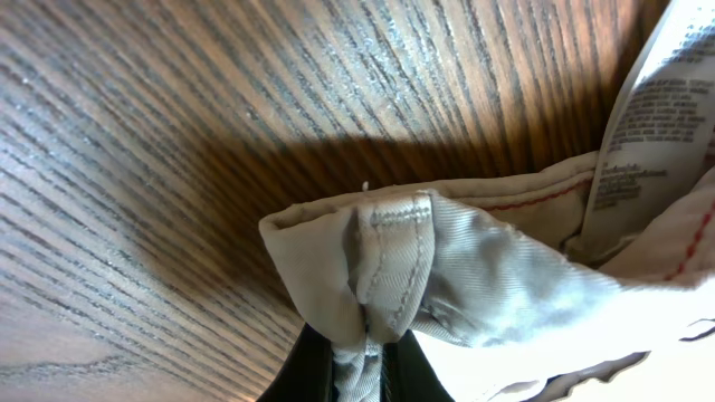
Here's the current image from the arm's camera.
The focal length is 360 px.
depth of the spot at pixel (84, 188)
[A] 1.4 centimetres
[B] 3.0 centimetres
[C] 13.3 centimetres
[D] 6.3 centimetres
[D] 6.3 centimetres
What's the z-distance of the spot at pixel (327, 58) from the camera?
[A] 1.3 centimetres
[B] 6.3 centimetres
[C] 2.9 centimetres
[B] 6.3 centimetres
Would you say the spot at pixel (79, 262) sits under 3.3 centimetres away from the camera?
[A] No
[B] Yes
[A] No
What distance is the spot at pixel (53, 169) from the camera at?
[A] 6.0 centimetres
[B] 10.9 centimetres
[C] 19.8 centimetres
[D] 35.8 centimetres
[A] 6.0 centimetres
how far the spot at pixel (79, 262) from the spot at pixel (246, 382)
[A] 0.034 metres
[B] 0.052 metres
[B] 0.052 metres
